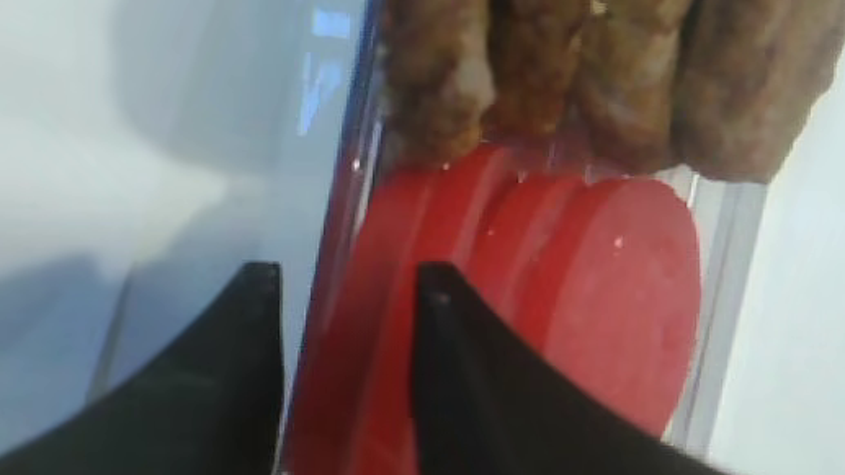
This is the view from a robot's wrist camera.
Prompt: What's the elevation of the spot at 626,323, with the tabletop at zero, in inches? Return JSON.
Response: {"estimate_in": 1.1}

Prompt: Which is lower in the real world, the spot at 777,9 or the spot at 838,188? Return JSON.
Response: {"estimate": "spot at 838,188"}

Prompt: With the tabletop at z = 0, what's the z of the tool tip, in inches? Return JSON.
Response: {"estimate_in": 2.5}

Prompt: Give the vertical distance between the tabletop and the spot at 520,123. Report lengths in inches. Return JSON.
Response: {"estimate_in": 2.1}

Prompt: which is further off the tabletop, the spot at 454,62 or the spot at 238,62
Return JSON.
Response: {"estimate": "spot at 454,62"}

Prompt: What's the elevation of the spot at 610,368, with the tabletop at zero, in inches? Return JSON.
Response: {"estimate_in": 1.2}

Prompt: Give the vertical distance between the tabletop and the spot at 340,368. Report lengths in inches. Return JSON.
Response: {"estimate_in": 2.6}

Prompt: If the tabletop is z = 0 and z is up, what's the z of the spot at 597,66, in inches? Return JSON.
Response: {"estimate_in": 2.2}

